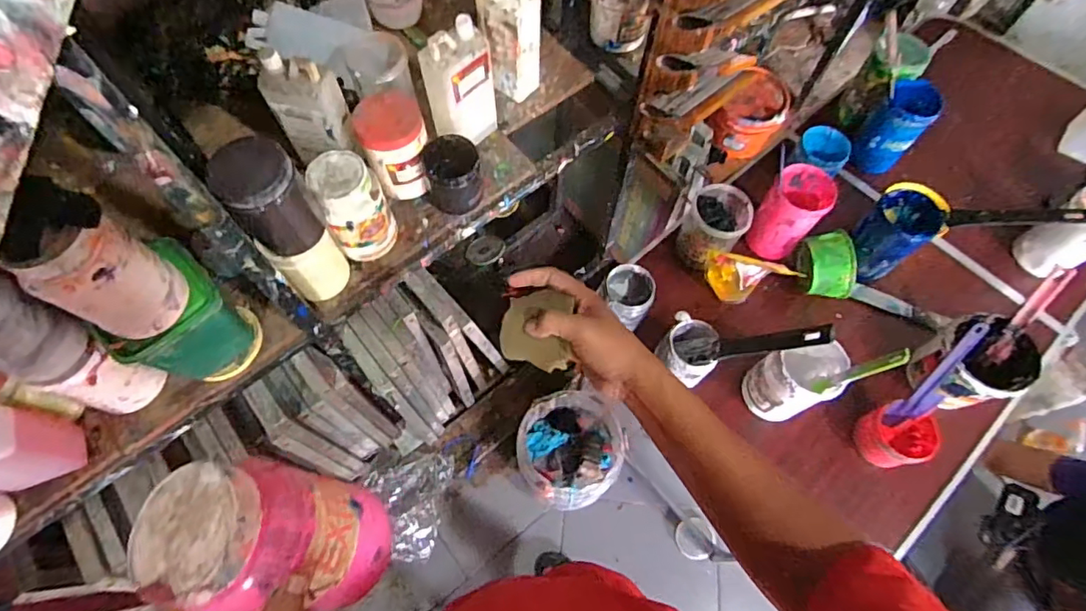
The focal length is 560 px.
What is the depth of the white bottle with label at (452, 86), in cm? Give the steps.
Endpoints: (456, 16), (484, 139)
True size ≈ 20.2 cm
Size in pixels = √((484 - 456)² + (139 - 16)²) = 126 px
Depth = focal length × true size / size in pixels = 560 × 20.2 / 126 = 89.8 cm
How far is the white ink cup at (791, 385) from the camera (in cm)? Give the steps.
Endpoints: (744, 402), (848, 355)
True size ≈ 16.9 cm
Size in pixels = √((848 - 744)² + (402 - 355)²) = 114 px
Depth = focal length × true size / size in pixels = 560 × 16.9 / 114 = 83.0 cm
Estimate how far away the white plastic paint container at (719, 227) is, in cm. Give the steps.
Endpoints: (740, 189), (686, 266)
True size ≈ 15.8 cm
Size in pixels = √((740 - 686)² + (266 - 189)²) = 94 px
Depth = focal length × true size / size in pixels = 560 × 15.8 / 94 = 94.1 cm
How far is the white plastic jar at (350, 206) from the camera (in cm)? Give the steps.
Endpoints: (324, 152), (379, 258)
True size ≈ 17.8 cm
Size in pixels = √((379 - 324)² + (258 - 152)²) = 119 px
Depth = focal length × true size / size in pixels = 560 × 17.8 / 119 = 83.8 cm
